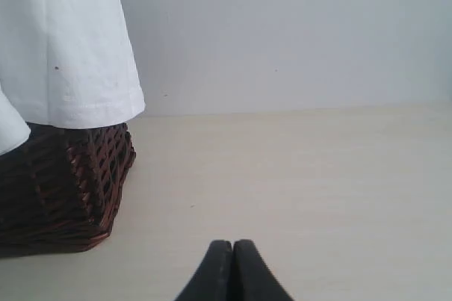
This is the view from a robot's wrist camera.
1. Am I closer to the cloth near column 63, row 55 or to the basket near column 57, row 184?
cloth
